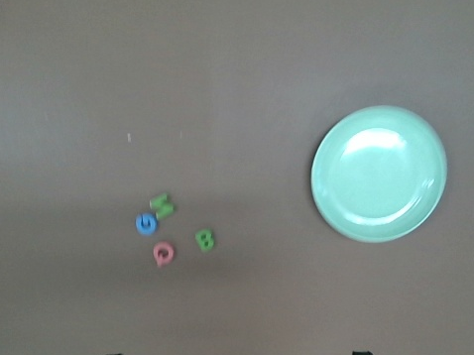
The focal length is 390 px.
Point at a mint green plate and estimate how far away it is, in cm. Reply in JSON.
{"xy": [379, 164], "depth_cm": 58.8}
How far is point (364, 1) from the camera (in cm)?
55.0
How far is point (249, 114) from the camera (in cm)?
58.5
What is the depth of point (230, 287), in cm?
63.5
